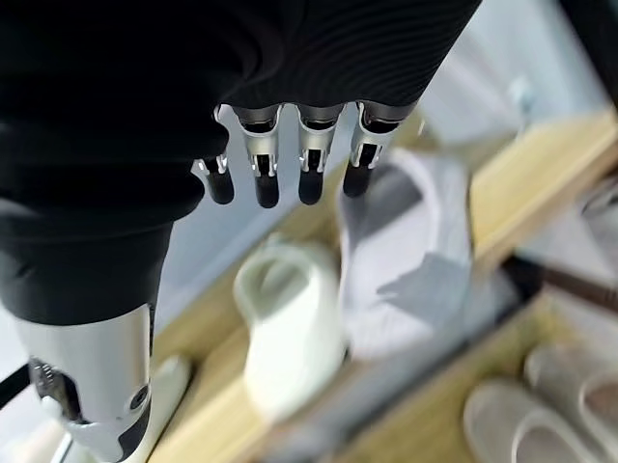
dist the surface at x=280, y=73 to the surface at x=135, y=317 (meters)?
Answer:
roughly 0.065m
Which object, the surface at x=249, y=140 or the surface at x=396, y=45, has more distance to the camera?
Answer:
The surface at x=249, y=140 is farther.
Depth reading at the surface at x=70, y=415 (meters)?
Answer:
Close to 0.074m.
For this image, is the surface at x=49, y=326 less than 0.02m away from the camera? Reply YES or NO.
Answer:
NO
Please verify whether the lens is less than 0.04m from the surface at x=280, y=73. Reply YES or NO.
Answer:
NO
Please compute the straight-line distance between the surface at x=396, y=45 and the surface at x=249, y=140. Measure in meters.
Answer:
Close to 0.089m.
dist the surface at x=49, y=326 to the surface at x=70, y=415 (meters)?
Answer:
Around 0.028m.
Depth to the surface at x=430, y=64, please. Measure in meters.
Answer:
It's 0.073m away.
